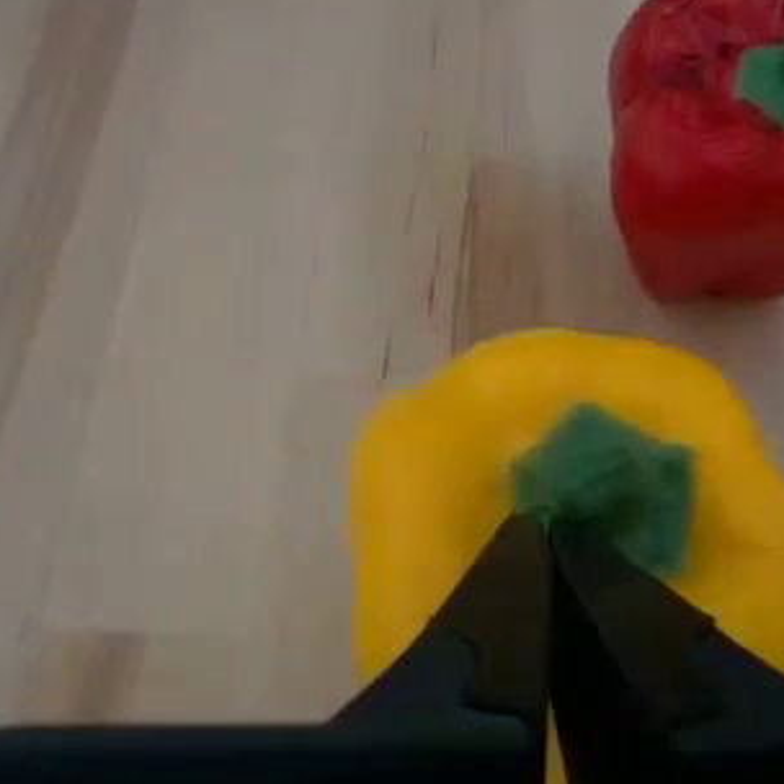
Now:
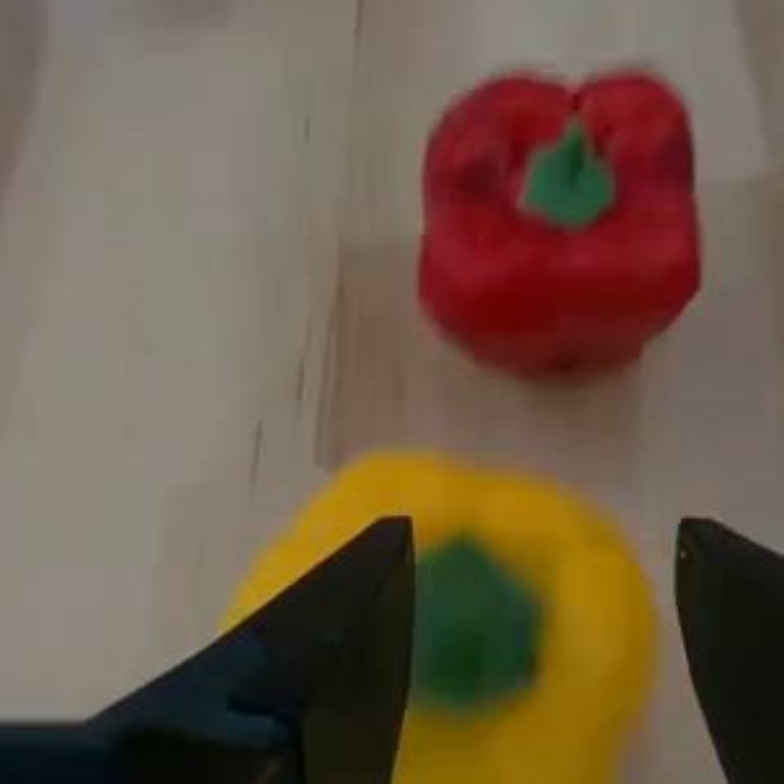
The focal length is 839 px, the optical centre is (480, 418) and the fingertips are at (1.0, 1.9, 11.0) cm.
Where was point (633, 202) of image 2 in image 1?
out of view
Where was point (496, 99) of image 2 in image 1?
out of view
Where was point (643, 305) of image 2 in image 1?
out of view
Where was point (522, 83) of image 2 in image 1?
out of view
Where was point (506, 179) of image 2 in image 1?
[716, 74]
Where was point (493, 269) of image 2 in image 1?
[705, 162]
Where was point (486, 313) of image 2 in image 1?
[686, 210]
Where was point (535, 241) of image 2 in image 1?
[748, 137]
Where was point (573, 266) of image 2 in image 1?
out of view
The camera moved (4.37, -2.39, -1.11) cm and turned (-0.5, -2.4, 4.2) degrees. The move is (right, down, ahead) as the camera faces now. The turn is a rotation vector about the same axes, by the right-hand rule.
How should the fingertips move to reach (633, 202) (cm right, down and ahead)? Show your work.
Same point in image 1: out of view, so can't triangulate
Depth ≈ 17.3 cm
Right of the camera = (x − centre x) × depth / focal length = (633 − 480) × 17.3 / 839 = 3.2 cm
Down from the camera = (y − centre y) × depth / focal length = (202 − 418) × 17.3 / 839 = -4.5 cm
Offset = (right, down, depth) − fingertips = (3.2, -4.5, 17.3) − (1.0, 1.9, 11.0) = (2.2, -6.4, 6.3) cm
Between the fingers? no
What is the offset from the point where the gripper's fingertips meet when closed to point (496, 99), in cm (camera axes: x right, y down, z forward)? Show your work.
Same point in image 1: out of view, so can't triangulate
Depth ≈ 18.4 cm
Right of the camera = (x − centre x) × depth / focal length = (496 − 480) × 18.4 / 839 = 0.4 cm
Down from the camera = (y − centre y) × depth / focal length = (99 − 418) × 18.4 / 839 = -7.0 cm
Offset = (right, down, depth) − fingertips = (0.4, -7.0, 18.4) − (1.0, 1.9, 11.0) = (-0.6, -8.9, 7.4) cm
Between the fingers? no
